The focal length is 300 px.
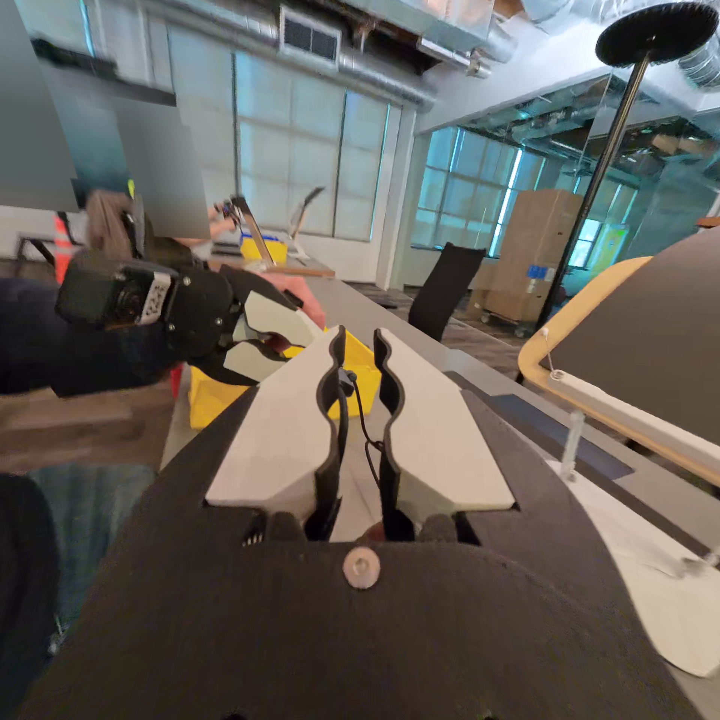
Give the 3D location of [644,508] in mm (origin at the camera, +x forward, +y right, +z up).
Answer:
(423, 398, -208)

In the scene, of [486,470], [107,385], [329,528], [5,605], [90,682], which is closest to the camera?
[90,682]

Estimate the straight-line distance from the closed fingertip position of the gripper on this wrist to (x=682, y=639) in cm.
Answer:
41.3

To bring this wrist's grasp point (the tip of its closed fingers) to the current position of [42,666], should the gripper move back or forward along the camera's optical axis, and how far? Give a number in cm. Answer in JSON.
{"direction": "forward", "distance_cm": 7.5}

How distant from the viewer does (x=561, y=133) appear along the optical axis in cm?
482.6

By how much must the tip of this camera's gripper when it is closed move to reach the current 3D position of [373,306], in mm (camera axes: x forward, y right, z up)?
(1218, 60, 228)

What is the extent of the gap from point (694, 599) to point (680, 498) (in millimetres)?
204

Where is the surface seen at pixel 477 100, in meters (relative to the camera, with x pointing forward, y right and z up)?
(3.595, 1.399, 3.090)

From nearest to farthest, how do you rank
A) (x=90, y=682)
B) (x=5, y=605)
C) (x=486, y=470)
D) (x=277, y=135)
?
1. (x=90, y=682)
2. (x=486, y=470)
3. (x=5, y=605)
4. (x=277, y=135)

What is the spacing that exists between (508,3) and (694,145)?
267.1 cm

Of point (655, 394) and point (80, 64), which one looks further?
point (80, 64)

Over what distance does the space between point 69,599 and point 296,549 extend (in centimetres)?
37.0

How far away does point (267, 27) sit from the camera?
3.208 m

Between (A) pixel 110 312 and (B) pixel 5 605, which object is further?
(B) pixel 5 605

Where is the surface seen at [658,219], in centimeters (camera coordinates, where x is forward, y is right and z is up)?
(388.3, 383.5, 180.5)

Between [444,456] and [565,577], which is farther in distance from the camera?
[444,456]

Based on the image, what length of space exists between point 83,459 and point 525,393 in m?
1.634

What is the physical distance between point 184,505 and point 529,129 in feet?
20.819

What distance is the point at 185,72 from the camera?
3.636 m

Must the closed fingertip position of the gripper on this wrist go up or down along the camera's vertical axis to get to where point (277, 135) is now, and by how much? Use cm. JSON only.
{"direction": "up", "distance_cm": 316.6}

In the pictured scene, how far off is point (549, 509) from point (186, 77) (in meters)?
5.422

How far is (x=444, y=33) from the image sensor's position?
288.2cm

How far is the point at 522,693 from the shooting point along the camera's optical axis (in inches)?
1.50

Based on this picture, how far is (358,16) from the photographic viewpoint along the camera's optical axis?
3.159 m

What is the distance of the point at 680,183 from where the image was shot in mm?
3709

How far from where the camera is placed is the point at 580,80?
8.688 feet

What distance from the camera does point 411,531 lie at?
333mm
